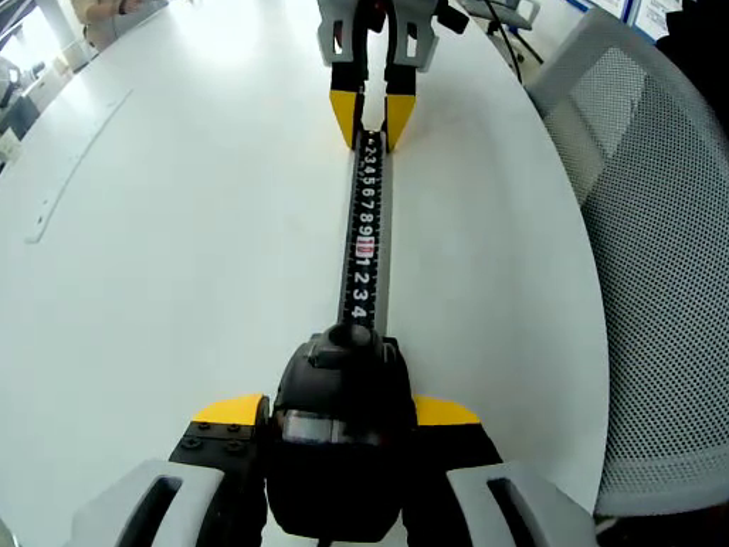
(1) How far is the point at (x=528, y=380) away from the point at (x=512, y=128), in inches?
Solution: 9.0
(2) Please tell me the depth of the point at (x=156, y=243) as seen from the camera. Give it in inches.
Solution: 7.8
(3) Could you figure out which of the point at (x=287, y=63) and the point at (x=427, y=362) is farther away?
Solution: point at (x=287, y=63)
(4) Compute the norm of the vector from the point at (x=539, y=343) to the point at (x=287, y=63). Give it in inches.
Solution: 15.5
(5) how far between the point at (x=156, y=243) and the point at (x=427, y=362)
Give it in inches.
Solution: 8.5
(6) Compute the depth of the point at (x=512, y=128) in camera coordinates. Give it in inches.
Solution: 9.6
